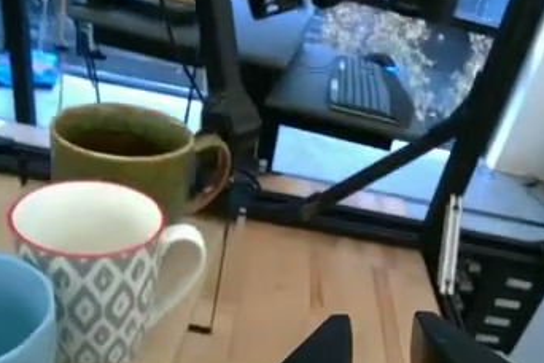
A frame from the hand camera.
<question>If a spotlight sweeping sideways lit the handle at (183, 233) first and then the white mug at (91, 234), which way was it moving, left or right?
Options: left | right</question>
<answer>left</answer>
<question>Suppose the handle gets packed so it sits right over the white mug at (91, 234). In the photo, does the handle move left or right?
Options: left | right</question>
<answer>left</answer>
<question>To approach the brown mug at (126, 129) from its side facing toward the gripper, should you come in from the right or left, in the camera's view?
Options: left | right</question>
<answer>right</answer>
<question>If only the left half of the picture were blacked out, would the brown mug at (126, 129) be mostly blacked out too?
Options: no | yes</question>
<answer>yes</answer>
